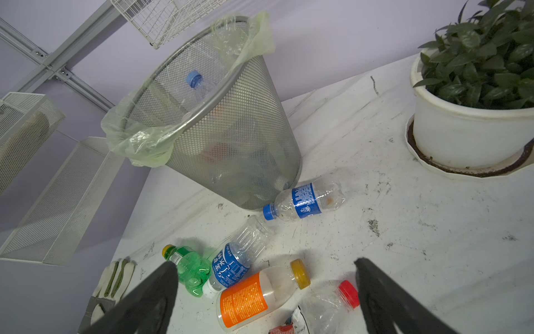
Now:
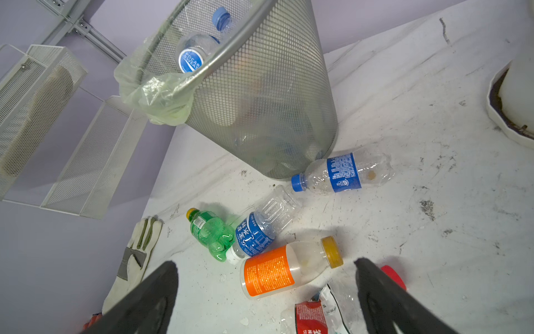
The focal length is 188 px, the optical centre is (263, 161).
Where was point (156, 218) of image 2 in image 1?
[128, 260]
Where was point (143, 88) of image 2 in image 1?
[130, 139]
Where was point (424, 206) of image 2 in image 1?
[371, 225]
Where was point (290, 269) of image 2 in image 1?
[264, 294]
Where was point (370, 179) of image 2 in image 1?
[328, 204]
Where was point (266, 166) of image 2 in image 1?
[241, 198]
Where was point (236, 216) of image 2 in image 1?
[213, 249]
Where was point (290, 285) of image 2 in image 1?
[263, 310]
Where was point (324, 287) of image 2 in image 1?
[296, 309]
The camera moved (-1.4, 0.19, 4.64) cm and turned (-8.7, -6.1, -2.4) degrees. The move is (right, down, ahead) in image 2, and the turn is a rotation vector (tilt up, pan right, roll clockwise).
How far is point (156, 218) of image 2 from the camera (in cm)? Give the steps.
In image 1: (128, 260)
Lens distortion: small, but non-square pixels can throw off triangulation
Estimated depth ≈ 59.2 cm
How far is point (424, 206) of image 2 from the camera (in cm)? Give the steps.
In image 1: (371, 225)
Lens distortion: small
Corrected for the turn = (371, 225) rotated by (8.7, 6.1, 2.4) degrees = (392, 203)
Shift in x = 392 − 424 = -32 px
Pixels from centre = 392 − 263 = 129 px
Depth = (focal length × move right − pixels from centre × move ahead) / shift = (188 × (-1.4) − 129 × 4.64) / (-32) = (-263.2 − 598.56) / (-32) = -861.76 / (-32) = 26.9 cm
